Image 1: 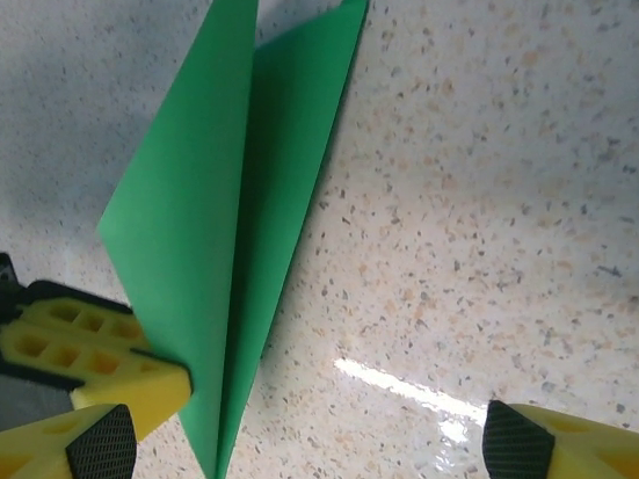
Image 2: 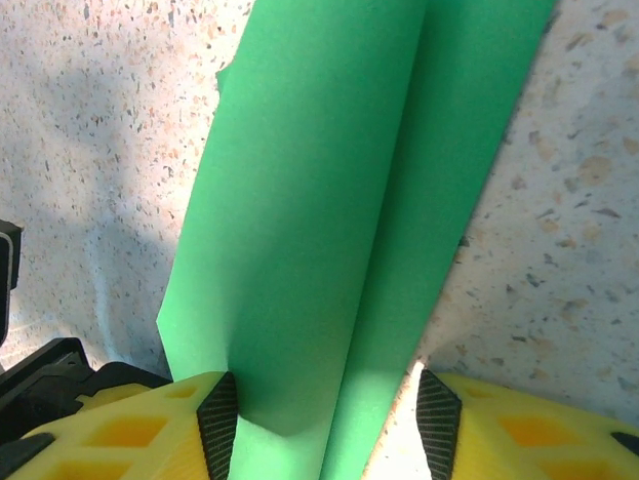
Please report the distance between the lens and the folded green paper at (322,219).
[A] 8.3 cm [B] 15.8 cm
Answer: A
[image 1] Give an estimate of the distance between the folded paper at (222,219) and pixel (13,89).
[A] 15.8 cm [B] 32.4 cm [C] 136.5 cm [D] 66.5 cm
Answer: B
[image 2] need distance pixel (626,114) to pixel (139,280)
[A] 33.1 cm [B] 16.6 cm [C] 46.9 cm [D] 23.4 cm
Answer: B
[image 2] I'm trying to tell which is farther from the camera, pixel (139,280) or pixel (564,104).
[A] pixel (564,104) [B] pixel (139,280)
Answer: B
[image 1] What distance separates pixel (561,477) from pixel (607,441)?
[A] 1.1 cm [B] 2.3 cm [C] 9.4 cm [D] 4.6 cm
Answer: A
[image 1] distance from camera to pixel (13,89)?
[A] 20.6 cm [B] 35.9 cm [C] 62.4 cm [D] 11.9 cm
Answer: B
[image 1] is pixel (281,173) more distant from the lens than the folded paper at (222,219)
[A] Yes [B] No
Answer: A
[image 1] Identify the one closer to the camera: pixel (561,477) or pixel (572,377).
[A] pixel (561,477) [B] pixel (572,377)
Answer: A
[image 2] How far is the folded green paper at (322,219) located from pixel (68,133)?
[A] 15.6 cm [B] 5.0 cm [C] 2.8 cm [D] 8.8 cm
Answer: A
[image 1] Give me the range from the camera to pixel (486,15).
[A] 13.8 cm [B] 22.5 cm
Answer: A
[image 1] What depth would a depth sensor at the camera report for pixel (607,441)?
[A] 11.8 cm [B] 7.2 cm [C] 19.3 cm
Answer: B
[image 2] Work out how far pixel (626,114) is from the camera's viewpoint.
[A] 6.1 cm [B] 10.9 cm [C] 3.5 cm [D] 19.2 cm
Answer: A
